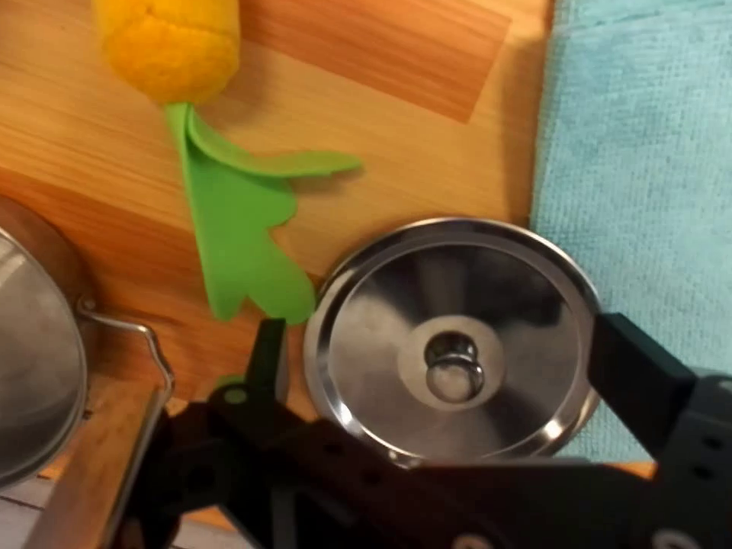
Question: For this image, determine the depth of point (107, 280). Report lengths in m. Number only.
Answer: 0.182

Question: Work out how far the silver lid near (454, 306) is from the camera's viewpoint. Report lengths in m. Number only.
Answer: 0.184

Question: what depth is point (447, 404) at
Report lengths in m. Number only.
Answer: 0.195

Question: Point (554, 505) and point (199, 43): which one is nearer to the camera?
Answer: point (554, 505)

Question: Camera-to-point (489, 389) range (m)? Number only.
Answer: 0.193

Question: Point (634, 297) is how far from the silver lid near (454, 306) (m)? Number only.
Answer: 0.057

